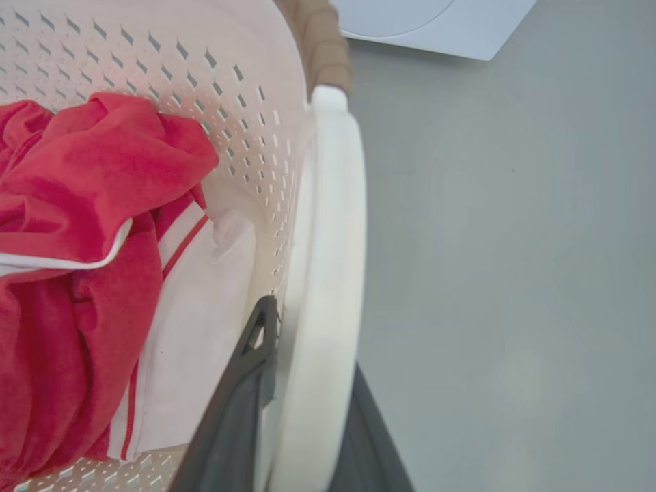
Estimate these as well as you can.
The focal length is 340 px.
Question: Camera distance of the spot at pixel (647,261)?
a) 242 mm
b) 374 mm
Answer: a)

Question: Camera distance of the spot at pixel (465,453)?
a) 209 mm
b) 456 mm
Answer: a)

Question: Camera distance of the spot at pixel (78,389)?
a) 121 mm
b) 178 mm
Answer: a)

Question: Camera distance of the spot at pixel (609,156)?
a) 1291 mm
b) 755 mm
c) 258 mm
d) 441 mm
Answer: c)

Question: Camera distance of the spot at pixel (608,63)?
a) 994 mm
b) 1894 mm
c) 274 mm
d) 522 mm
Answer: c)

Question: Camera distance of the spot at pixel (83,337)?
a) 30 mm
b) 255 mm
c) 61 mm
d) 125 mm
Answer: d)

